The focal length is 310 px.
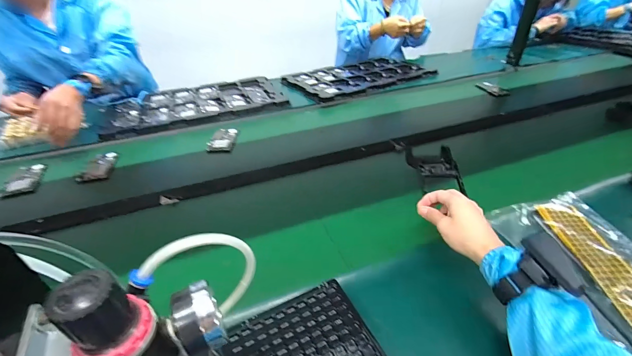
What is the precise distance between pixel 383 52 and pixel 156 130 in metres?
1.168

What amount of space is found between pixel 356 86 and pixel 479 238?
834 mm

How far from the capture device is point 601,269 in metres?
0.449

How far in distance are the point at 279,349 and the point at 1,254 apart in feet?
0.926

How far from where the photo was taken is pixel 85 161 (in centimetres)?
81.1

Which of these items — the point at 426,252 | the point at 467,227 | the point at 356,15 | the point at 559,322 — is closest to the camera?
the point at 559,322

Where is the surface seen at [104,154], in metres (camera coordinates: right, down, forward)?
(-0.547, -0.060, 0.796)

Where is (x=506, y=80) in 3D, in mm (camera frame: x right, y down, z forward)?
(802, -412, 1295)

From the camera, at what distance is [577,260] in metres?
0.468

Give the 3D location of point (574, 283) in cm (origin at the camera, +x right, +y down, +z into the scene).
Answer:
(26.3, 10.8, 31.3)

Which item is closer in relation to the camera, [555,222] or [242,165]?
[555,222]

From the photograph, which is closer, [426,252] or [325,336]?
[325,336]

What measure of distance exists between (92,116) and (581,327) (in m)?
1.242

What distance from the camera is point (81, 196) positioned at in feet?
2.345

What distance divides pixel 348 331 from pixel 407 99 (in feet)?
2.980

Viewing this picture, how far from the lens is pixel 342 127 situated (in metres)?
0.896

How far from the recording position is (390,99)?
3.556ft

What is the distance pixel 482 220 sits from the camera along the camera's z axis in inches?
16.71

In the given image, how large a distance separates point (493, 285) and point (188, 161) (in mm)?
704

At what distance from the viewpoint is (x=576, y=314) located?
31.7 centimetres

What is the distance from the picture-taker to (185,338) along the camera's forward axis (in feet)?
0.566

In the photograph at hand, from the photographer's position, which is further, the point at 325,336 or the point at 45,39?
the point at 45,39

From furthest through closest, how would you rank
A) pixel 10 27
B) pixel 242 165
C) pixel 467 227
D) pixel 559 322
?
pixel 10 27 > pixel 242 165 > pixel 467 227 > pixel 559 322
